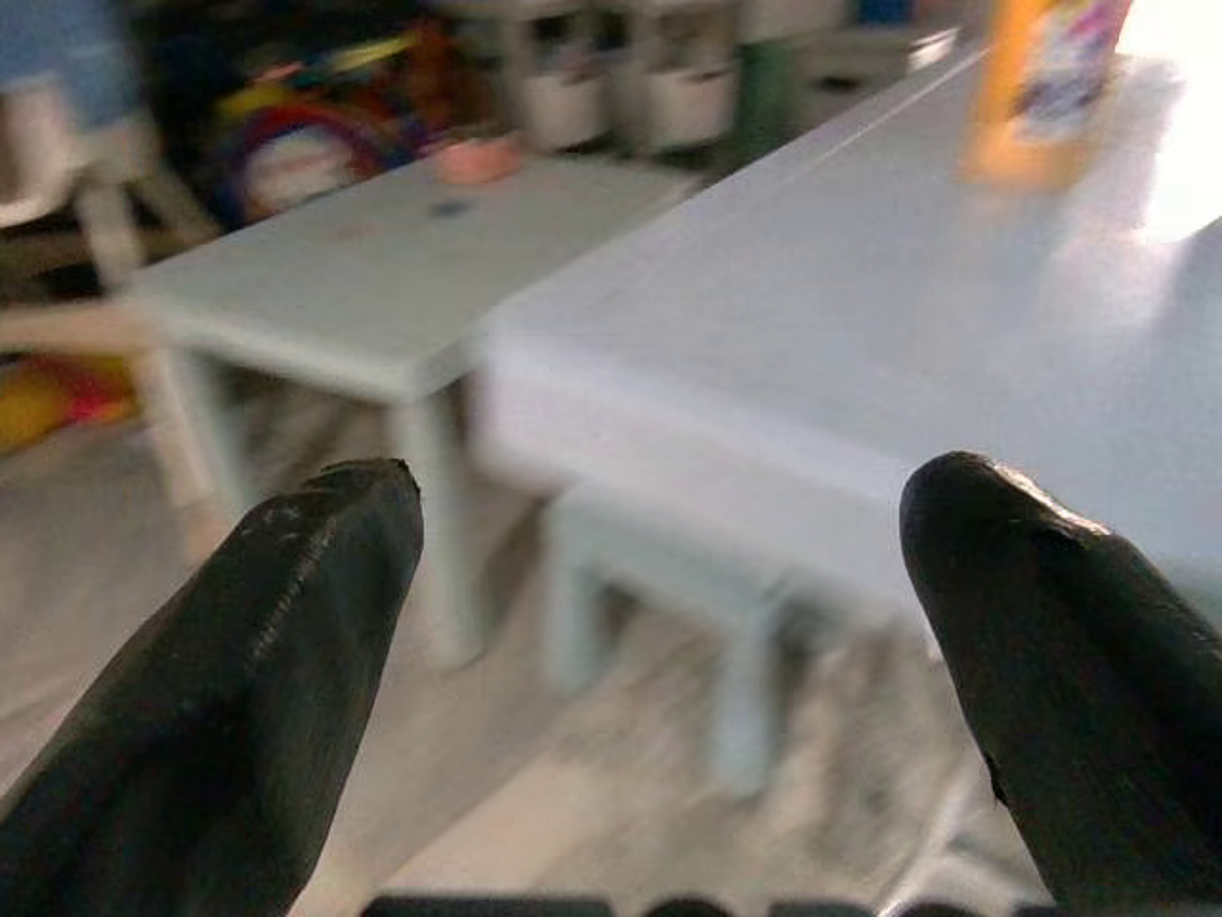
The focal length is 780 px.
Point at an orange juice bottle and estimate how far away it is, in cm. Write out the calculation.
Pixel: (1054, 46)
Endpoints: (984, 75), (1100, 99)
Size in pixels = √((1100 − 984)² + (99 − 75)²) = 118 px
Real size ≈ 4.7 cm
Distance = focal length × real size / size in pixels = 780 × 4.7 / 118 = 31.1 cm
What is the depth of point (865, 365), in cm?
23.7
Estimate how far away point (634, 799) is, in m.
0.909
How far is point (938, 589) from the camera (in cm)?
9.2
